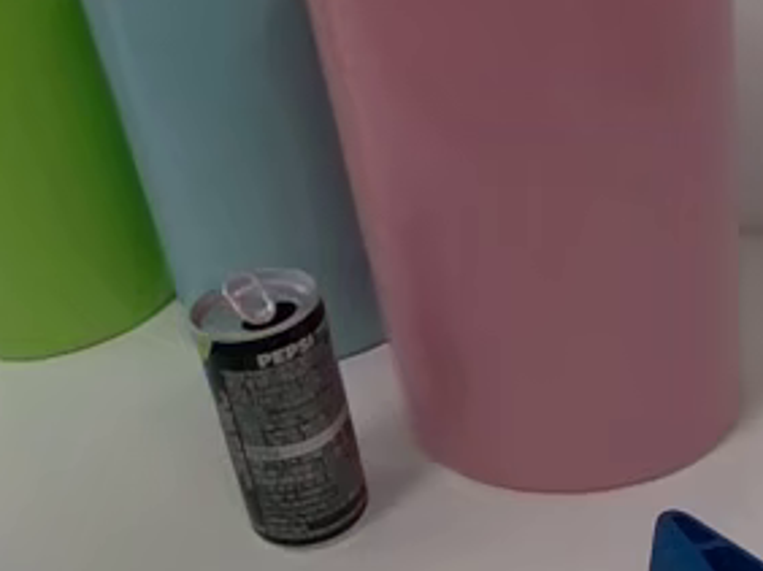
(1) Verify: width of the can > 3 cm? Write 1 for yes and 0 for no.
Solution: 1
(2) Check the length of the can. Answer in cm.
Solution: 11.2 cm.
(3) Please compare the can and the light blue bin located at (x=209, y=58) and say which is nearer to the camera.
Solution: The can.
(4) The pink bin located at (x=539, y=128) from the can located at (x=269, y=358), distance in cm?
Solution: 12.7 cm.
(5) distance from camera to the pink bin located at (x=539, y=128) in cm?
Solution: 36.2 cm.
